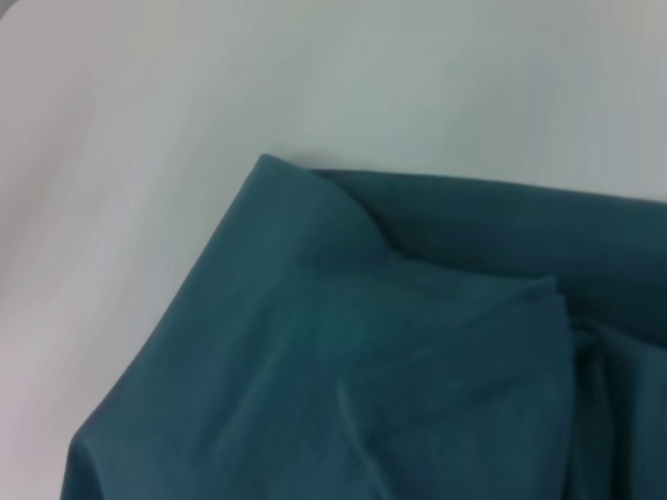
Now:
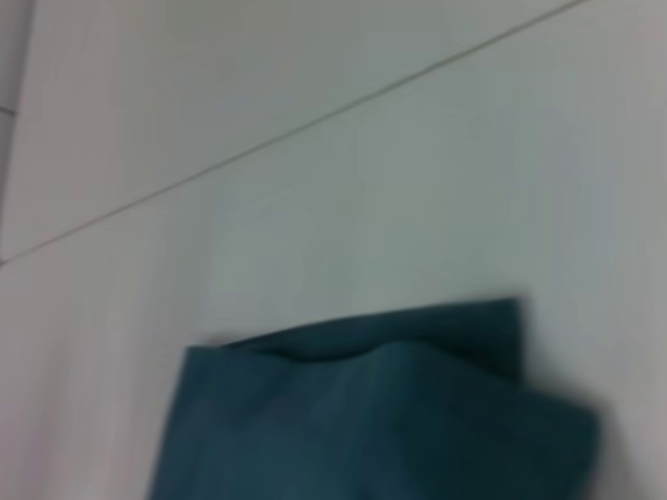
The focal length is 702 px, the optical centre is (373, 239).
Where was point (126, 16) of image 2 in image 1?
out of view
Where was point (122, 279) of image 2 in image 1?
[190, 55]
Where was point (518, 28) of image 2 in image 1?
out of view
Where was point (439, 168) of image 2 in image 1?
out of view
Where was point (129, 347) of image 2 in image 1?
[181, 133]
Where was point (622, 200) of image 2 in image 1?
out of view
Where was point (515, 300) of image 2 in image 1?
out of view
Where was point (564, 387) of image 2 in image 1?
out of view
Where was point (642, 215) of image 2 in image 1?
out of view
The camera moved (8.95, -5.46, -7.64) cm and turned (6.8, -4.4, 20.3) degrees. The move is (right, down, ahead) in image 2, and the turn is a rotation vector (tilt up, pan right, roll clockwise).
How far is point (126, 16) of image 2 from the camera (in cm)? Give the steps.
Match in image 1: out of view, so can't triangulate
Depth by eye ≈ 67.7 cm
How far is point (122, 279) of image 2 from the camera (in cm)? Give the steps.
Match in image 1: (190, 55)
Lens distortion: small
Corrected for the turn = (190, 55) rotated by (-6.8, 4.4, -20.3) degrees = (212, 205)
Shift in x = 212 - 122 = 90 px
Pixels from centre = 212 - 373 = -161 px
Depth = (focal length × move right - pixels from centre × move ahead) / shift = (702 × 8.95 - (-161) × (-7.64)) / 90 = (6282.9 - 1230.04) / 90 = 5052.86 / 90 = 56.1 cm
